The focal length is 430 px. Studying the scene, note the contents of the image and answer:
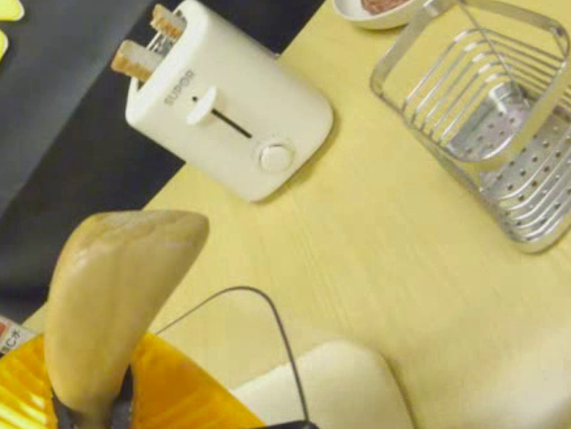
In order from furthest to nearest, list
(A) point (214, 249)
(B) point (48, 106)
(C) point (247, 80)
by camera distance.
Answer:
1. (B) point (48, 106)
2. (A) point (214, 249)
3. (C) point (247, 80)

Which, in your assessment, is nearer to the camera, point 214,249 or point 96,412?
point 96,412

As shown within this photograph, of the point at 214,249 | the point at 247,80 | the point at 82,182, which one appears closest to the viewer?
the point at 247,80

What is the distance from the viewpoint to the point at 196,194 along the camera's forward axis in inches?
22.79

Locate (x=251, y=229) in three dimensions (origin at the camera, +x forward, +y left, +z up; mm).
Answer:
(433, 35, -17)

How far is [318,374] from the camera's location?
25.0 cm

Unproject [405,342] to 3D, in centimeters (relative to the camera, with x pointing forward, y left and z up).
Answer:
(24.0, -8.1, -8.5)

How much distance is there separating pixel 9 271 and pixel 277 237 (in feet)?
2.12

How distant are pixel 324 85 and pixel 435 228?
0.27 meters

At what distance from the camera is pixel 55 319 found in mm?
78

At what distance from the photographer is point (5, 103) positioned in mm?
557

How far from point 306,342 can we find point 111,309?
9.35 inches

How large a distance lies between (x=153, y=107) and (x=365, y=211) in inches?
7.57

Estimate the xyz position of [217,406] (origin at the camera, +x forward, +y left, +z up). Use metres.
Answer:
(0.096, 0.011, -0.054)

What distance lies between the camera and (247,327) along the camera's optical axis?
0.35 metres

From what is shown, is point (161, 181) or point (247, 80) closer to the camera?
point (247, 80)

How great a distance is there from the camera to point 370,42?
0.44m

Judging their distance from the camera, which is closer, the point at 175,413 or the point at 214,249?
the point at 175,413

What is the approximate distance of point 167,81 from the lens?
29.9 centimetres

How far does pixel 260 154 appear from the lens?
359 millimetres

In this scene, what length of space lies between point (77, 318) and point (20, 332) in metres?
0.56

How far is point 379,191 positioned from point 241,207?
0.19 meters

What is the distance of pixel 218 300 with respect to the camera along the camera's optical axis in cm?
39.8
